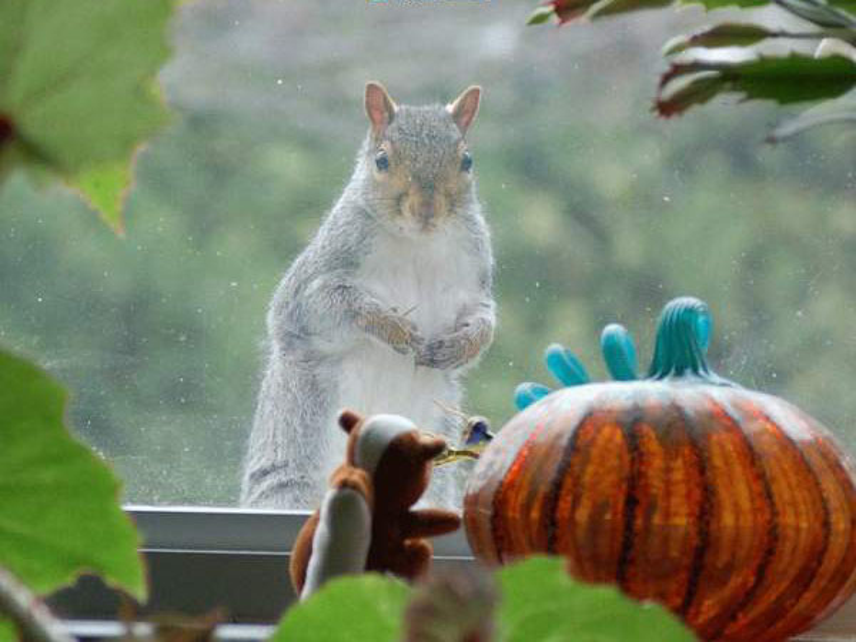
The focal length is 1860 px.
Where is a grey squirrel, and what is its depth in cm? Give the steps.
Pixel: (378, 306)
Edge pixels: (296, 508), (467, 89)
Size in pixels = sqrt((467 - 296)^2 + (508 - 89)^2) = 453 px
True size: about 24.0 cm
Depth = focal length * true size / size in pixels = 1860 * 24.0 / 453 = 98.5 cm
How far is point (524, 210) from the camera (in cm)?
99.0
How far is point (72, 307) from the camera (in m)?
1.002
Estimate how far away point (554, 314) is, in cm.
98.7
